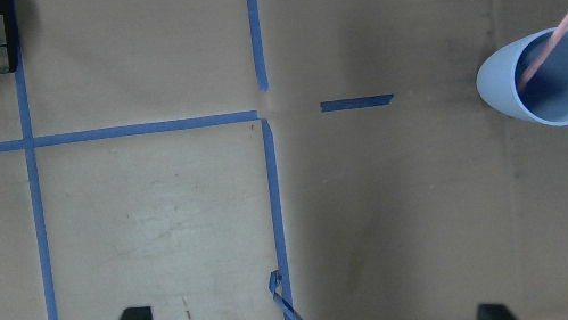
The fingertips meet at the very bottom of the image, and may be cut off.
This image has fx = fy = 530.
1. To point the jaws dead-on at the blue cup, how much should they move horizontally and vertically in the gripper's own frame, in meters? Reply in plain English.
Jog 0.243 meters to the right and 0.055 meters up.
2. If the gripper moves 0.5 meters in the direction it points, is it still short of the blue cup, or not?
No
